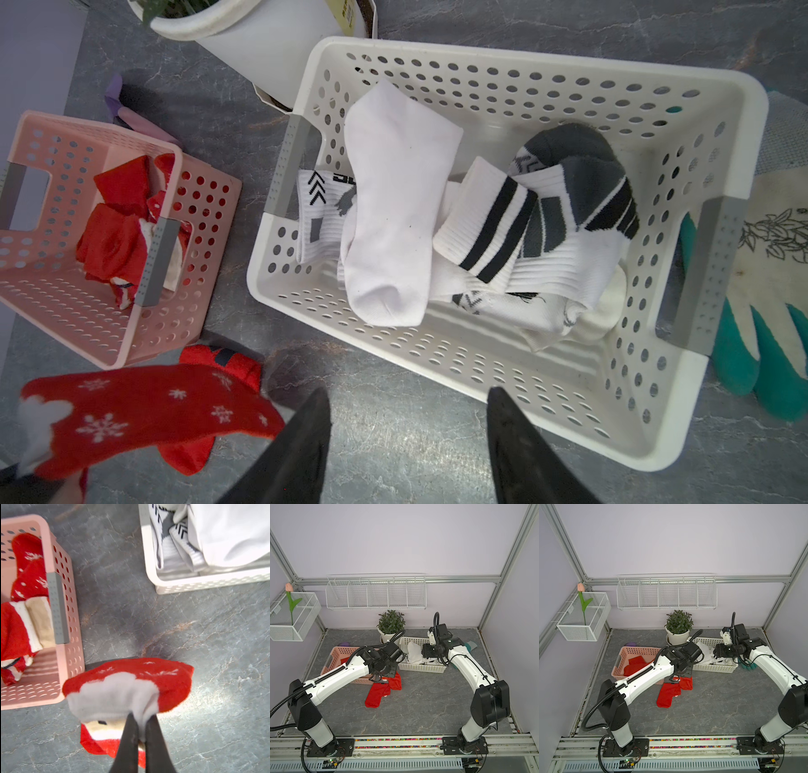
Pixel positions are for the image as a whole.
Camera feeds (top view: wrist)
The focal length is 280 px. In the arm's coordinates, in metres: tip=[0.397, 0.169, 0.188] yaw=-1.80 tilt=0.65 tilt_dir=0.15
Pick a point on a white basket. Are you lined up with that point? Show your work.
White basket: pixel (717, 109)
Going straight down, the gripper lands at: (457, 332)
Error right in the picture ≈ 0.161 m
Error up in the picture ≈ 0.134 m
Picture right, in the arm's axes = (cos(yaw), sin(yaw)) = (cos(-1.80), sin(-1.80)) = (-0.227, -0.974)
Picture up, in the arm's axes = (-sin(yaw), cos(yaw)) = (0.974, -0.227)
Move = error right × picture right + error up × picture up = 0.161 × (-0.227, -0.974) + 0.134 × (0.974, -0.227) = (0.094, -0.187) m
Goal = tip + move = (0.397, 0.169) + (0.094, -0.187) = (0.491, -0.018) m
Length of the move = √(0.094² + (-0.187)²) = 0.209 m
Lined up (within 0.02 m)? 0.209 ≥ 0.02, so no
